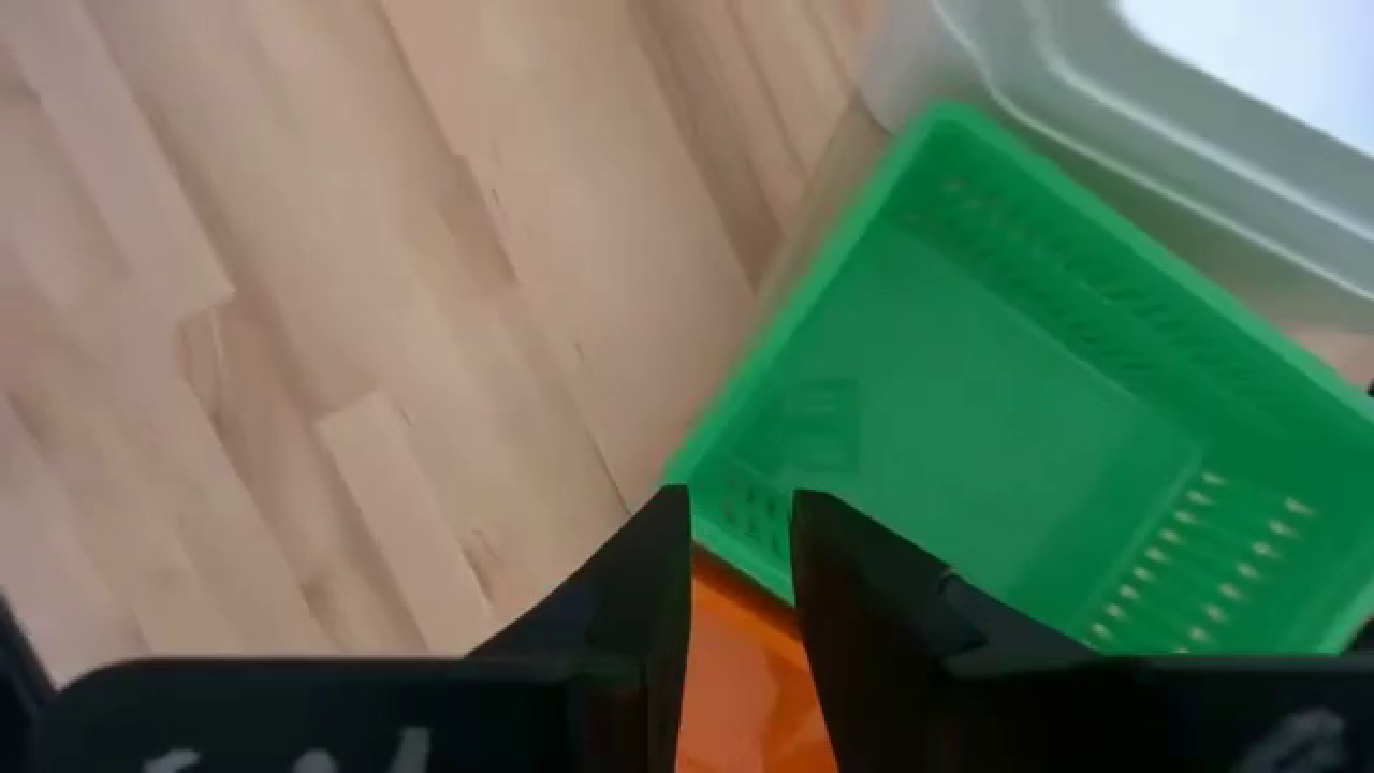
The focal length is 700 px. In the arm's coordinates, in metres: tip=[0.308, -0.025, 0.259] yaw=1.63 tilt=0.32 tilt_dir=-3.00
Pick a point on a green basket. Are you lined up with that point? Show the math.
Green basket: pixel (1010, 378)
Going straight down, the gripper lands at: (715, 408)
Offset right in the image ≈ 0.088 m
Offset up in the image ≈ 0.019 m
Image right, in the arm's axes = (cos(yaw), sin(yaw)) = (cos(1.63), sin(1.63)) = (-0.059, 0.998)
Image up, in the arm's axes = (-sin(yaw), cos(yaw)) = (-0.998, -0.059)
Move = offset right * image right + offset up * image up = 0.088 * (-0.059, 0.998) + 0.019 * (-0.998, -0.059) = (-0.024, 0.087) m
Goal = tip + move = (0.308, -0.025) + (-0.024, 0.087) = (0.284, 0.062) m
Length of the move = sqrt((-0.024)^2 + 0.087^2) = 0.090 m
Lined up (within 0.02 m)? 0.090 >= 0.02, so no
